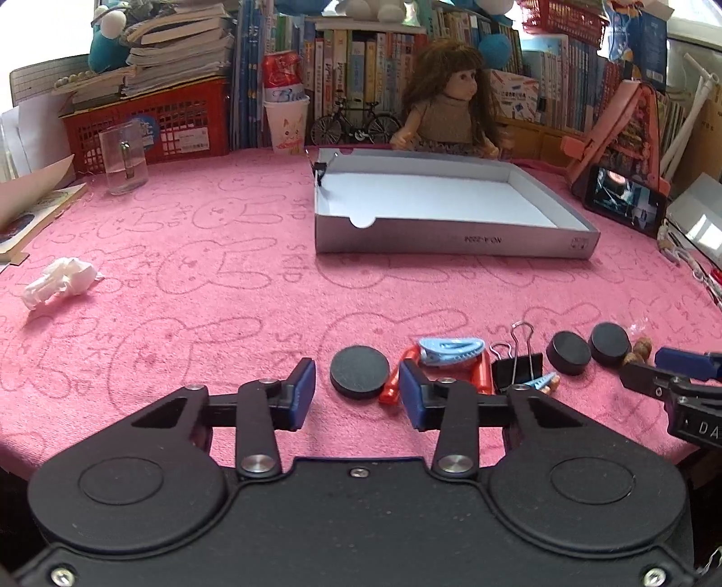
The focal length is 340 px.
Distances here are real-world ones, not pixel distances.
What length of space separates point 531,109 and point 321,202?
528mm

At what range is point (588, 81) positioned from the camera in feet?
1.766

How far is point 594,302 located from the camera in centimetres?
25.4

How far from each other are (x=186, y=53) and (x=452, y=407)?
0.639m

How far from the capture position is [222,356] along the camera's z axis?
0.624ft

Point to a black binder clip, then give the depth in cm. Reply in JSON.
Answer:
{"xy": [517, 368], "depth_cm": 17.8}

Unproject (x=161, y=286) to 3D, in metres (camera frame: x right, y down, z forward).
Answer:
(-0.159, 0.001, 0.239)

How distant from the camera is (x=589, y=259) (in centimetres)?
31.5

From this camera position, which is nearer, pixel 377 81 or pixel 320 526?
pixel 320 526

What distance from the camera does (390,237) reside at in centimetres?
28.0

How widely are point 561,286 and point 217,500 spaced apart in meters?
0.310

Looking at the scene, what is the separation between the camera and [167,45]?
0.409 metres

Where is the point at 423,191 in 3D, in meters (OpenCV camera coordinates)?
(0.083, -0.119, 0.416)

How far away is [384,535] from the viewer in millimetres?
42

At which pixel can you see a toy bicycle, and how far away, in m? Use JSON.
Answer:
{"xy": [357, 124], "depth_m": 0.589}

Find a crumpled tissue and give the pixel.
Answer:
[61, 280]

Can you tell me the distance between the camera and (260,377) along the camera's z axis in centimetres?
18.1

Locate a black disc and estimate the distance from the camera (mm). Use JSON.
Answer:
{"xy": [360, 371], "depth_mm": 182}

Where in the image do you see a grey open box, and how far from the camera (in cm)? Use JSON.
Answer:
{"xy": [451, 239], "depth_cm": 28.4}

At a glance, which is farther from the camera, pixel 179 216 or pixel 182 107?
pixel 182 107

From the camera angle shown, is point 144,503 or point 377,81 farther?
point 377,81

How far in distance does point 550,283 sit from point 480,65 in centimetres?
39.5

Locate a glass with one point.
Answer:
[123, 156]
